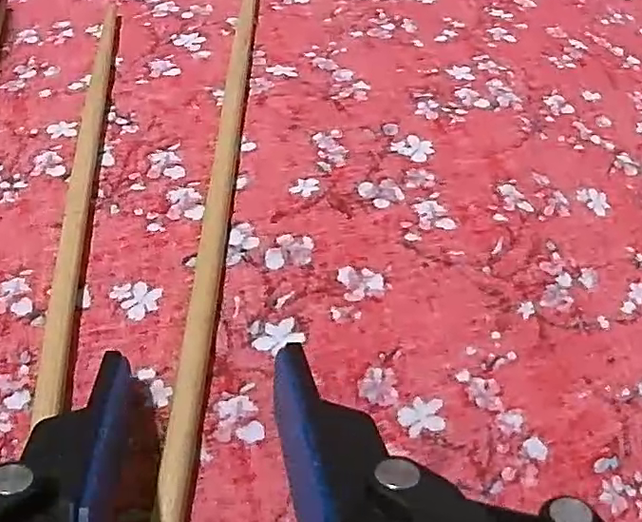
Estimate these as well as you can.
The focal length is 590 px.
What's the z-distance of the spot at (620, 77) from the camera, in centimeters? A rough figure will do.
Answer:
22
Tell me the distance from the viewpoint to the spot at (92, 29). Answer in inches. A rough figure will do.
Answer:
8
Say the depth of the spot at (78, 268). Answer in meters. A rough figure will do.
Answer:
0.14
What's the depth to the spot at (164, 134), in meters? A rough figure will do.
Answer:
0.18
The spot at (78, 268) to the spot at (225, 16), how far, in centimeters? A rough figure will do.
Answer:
13
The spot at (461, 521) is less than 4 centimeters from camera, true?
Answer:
no
